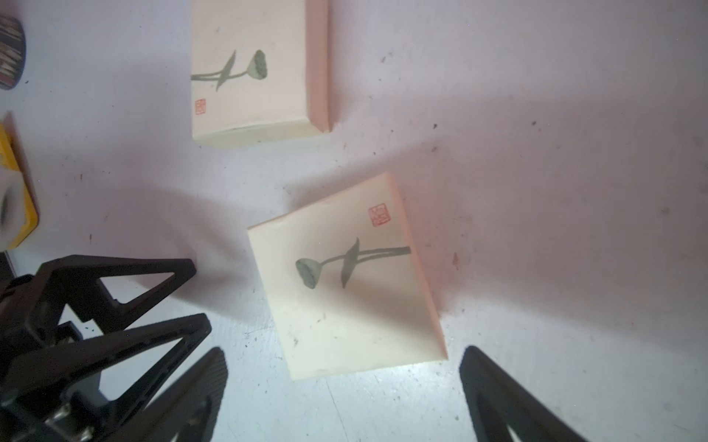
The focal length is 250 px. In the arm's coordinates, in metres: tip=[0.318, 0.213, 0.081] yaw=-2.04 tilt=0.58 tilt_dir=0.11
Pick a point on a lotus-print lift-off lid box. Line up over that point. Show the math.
Lotus-print lift-off lid box: pixel (259, 42)
Where the gripper would land: (369, 324)
Gap right in the image ≈ -0.068 m
Gap up in the image ≈ 0.152 m
Image right, in the arm's axes = (cos(yaw), sin(yaw)) = (cos(-2.04), sin(-2.04)) = (-0.452, -0.892)
Image up, in the arm's axes = (-sin(yaw), cos(yaw)) = (0.892, -0.452)
Move = gap right × image right + gap up × image up = -0.068 × (-0.452, -0.892) + 0.152 × (0.892, -0.452) = (0.166, -0.008) m
Target = tip + move = (0.318, 0.213) + (0.166, -0.008) = (0.484, 0.205) m
Length of the move = √(0.166² + (-0.008)²) = 0.166 m
Lined up before moving (within 0.02 m)? 0.166 ≥ 0.02, so no
